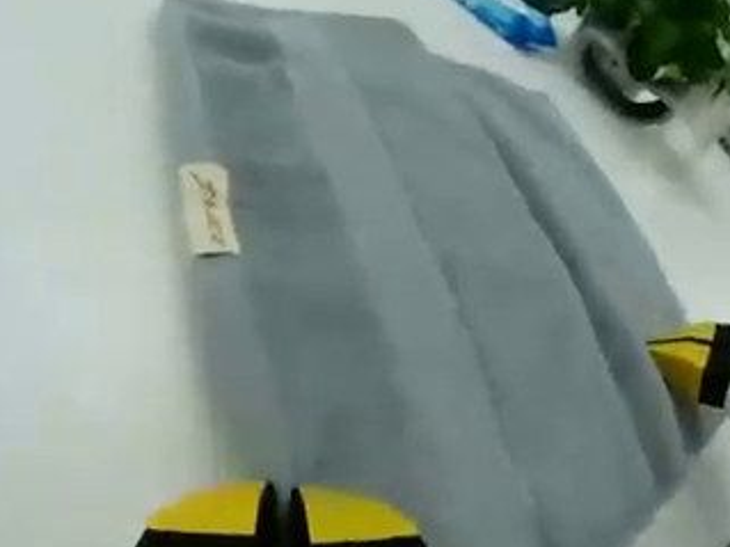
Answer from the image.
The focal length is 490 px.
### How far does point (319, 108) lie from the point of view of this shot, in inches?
9.3 in

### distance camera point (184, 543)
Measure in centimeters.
7.8 cm

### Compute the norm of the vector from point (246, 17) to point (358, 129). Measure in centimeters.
11.7 cm

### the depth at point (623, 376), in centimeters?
23.7 cm

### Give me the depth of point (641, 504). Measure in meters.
0.195 m

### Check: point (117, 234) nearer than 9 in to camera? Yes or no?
Yes

